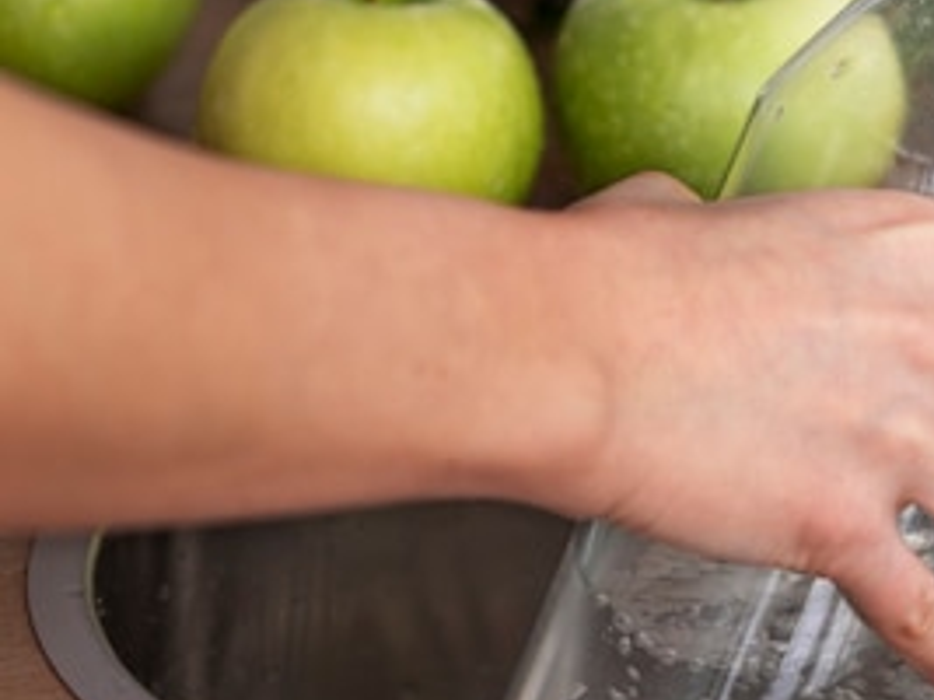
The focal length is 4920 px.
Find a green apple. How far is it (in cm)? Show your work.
Pixel: (379, 85)
Opposite edges: (208, 64), (543, 113)
Apparent size = √((543 - 208)² + (113 - 64)²) = 339 px
Physical size ≈ 8.3 cm
Depth = focal length × physical size / apparent size = 4920 × 8.3 / 339 = 120.5 cm
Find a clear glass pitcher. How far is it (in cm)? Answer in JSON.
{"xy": [921, 117], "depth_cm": 111.3}
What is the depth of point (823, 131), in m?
1.12
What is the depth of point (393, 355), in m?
0.94
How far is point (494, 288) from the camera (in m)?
0.96
